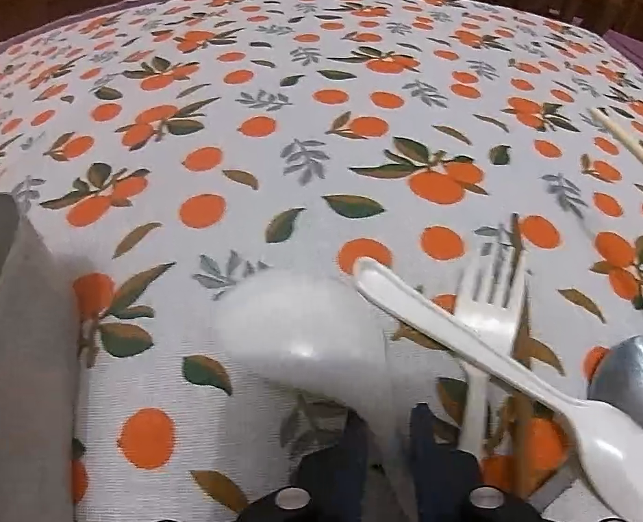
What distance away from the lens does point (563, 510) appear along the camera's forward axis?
102 millimetres

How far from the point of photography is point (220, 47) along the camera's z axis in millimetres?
313

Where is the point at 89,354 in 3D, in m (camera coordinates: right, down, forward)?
(-0.090, 0.032, 0.141)

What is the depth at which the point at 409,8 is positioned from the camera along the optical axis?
0.398 metres

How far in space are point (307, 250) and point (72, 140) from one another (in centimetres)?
18.8

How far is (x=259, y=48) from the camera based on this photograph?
307mm

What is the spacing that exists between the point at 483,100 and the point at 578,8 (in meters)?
0.621

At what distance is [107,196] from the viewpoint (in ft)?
0.644

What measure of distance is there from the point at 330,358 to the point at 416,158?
0.443 ft

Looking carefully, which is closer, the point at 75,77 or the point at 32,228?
the point at 32,228

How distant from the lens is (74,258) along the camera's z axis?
0.171 m

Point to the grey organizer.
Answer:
(26, 341)

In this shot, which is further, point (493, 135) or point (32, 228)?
point (493, 135)

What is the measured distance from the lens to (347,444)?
0.097m

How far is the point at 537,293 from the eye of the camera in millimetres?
158

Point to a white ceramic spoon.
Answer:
(300, 326)

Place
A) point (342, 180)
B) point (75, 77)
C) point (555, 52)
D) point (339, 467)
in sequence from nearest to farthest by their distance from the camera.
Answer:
1. point (339, 467)
2. point (342, 180)
3. point (75, 77)
4. point (555, 52)

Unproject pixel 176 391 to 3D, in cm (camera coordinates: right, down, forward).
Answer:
(-5.1, 4.3, 13.3)
